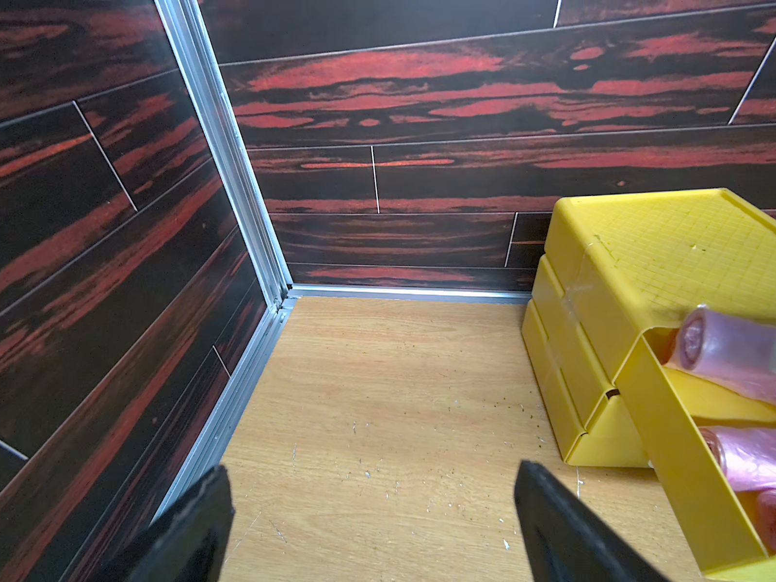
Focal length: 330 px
Give the depth of the pink roll @ x=721, y=352 relative to the camera.
Options: 10.9 centimeters | 23.1 centimeters | 48.7 centimeters
23.1 centimeters
The pink roll @ x=721, y=352, left or right of the fingertips, and how much?
Options: 24.9 centimeters to the left | 24.9 centimeters to the right
24.9 centimeters to the right
